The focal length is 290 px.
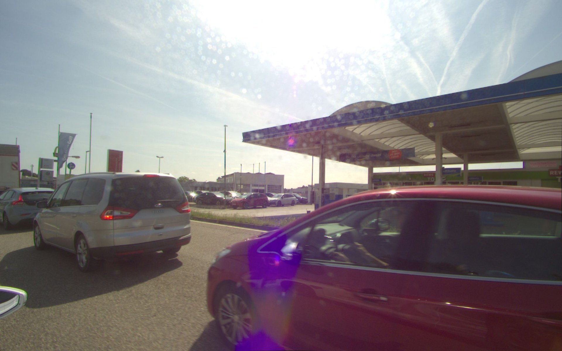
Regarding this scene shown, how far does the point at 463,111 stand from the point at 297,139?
32.8 feet

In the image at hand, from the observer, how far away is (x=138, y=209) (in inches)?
193

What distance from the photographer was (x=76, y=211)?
525 centimetres

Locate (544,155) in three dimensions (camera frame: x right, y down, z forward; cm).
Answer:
(2251, -208, 2461)

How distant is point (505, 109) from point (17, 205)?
18.9 m

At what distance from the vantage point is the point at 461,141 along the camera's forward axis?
1896cm

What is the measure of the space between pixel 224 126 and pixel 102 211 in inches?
1020

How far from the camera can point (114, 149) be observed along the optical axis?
907 inches

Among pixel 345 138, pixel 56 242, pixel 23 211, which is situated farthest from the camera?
pixel 345 138

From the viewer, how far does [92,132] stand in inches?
1021

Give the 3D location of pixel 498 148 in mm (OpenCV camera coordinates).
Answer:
(15703, -2242, 20755)

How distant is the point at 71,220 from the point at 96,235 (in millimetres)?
1037

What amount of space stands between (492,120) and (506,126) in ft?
4.83

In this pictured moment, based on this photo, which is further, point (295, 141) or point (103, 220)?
point (295, 141)

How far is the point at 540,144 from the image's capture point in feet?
66.7

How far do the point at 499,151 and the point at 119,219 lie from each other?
25.9m

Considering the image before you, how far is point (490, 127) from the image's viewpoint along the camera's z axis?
15.0 meters

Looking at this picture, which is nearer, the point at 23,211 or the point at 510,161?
the point at 23,211

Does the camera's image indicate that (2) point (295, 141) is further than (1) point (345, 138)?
Yes

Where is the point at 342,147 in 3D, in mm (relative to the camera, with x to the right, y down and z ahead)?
(4847, -2526, 22736)

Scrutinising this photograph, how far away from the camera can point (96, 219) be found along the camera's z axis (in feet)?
15.6

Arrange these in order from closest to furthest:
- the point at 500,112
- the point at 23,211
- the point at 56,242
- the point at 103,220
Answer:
the point at 103,220 → the point at 56,242 → the point at 23,211 → the point at 500,112

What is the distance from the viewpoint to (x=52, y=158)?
35089 mm
